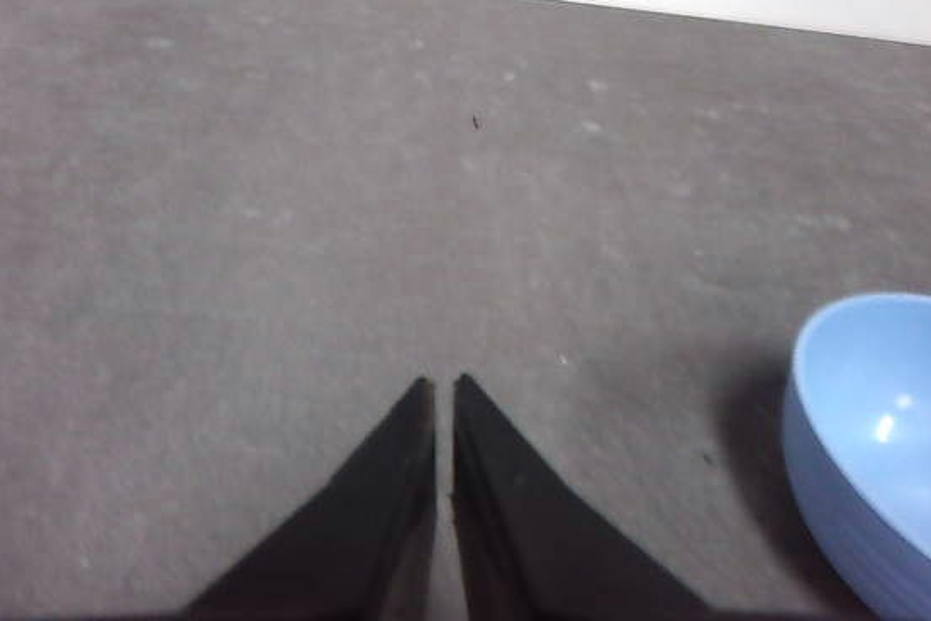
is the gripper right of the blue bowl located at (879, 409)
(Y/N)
N.

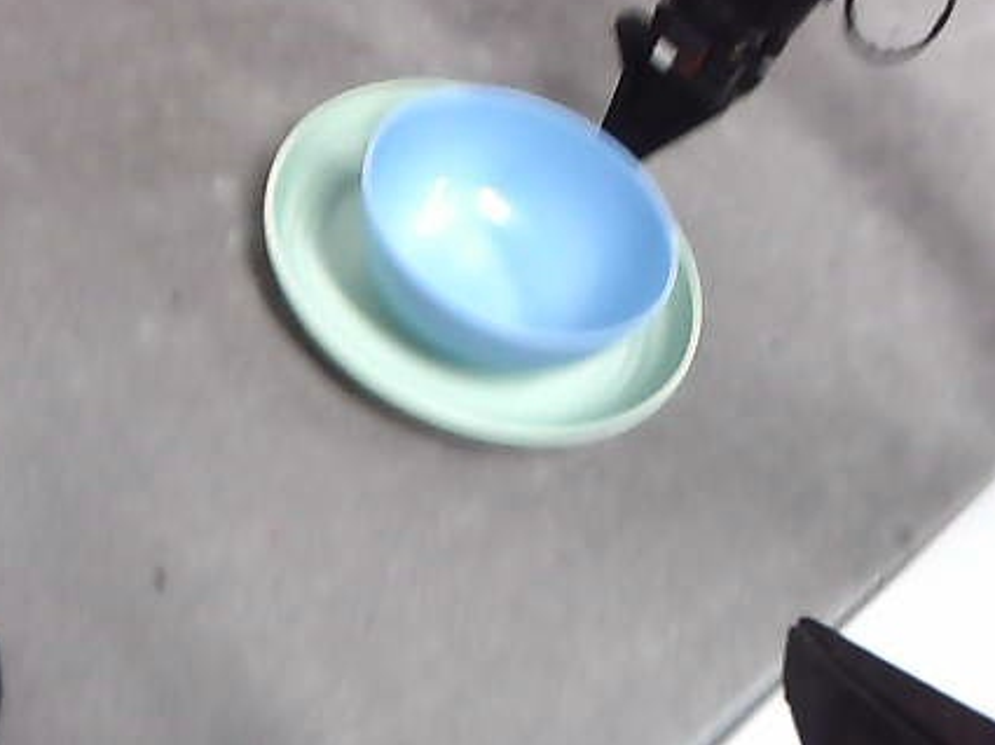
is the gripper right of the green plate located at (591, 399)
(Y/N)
N.

